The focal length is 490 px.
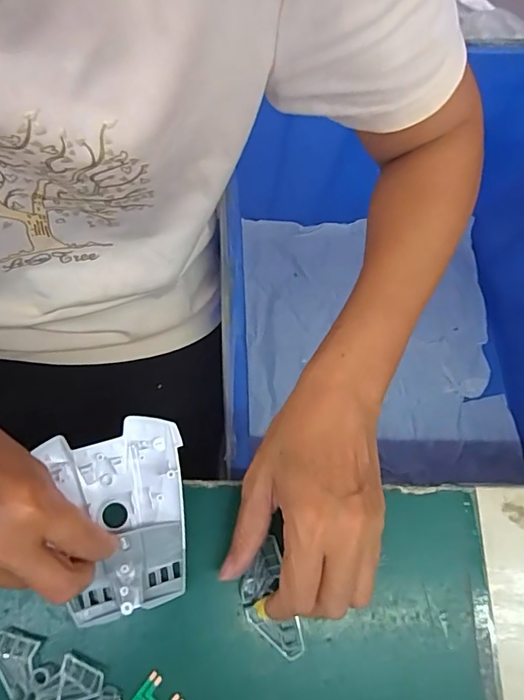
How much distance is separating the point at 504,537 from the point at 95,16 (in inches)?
14.96

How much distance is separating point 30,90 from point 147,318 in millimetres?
243

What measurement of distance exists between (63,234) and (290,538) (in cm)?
26.0

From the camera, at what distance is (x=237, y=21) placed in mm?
240

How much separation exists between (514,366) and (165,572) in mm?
662

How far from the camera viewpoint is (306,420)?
0.284 m

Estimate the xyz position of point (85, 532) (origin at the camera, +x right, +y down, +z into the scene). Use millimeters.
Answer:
(-93, 96, 253)

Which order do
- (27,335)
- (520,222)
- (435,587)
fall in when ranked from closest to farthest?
(435,587) < (27,335) < (520,222)

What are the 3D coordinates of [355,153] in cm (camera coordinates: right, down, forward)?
(13.1, -27.8, 68.8)

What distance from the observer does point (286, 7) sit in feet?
0.791

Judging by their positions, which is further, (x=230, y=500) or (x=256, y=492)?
(x=230, y=500)

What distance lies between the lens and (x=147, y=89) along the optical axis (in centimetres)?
24.2

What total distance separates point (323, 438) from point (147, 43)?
220 millimetres

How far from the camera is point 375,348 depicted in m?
0.300

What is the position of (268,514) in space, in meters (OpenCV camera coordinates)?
(0.003, 0.096, 0.285)

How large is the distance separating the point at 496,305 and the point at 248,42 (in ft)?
2.238

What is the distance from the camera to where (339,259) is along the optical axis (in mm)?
847

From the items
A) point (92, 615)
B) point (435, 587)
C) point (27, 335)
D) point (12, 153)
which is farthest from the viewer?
point (27, 335)

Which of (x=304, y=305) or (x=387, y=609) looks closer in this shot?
(x=387, y=609)

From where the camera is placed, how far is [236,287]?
17.21 inches

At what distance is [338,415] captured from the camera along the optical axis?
281 mm

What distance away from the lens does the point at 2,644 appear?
27.7cm

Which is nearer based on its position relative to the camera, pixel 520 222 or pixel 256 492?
pixel 256 492
